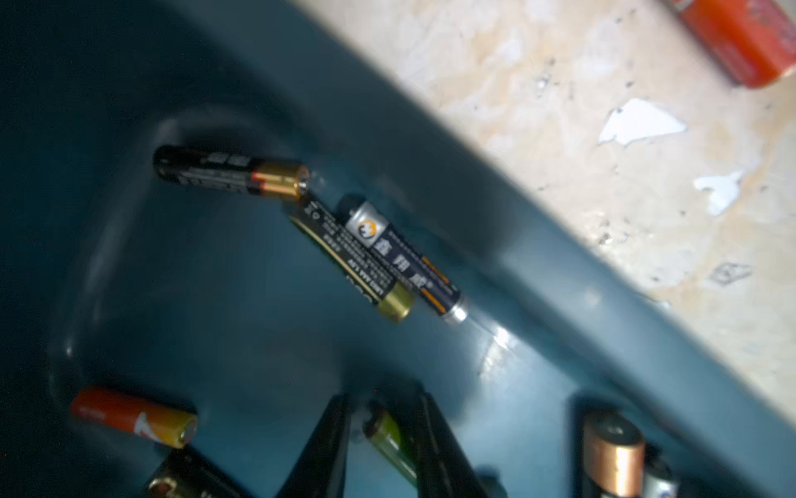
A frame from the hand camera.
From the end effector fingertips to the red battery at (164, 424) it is eight centimetres.
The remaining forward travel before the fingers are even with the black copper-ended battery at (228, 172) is two centimetres.
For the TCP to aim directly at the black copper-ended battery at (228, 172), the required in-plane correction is five centimetres left and seven centimetres up.
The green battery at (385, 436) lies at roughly nine centimetres from the camera.
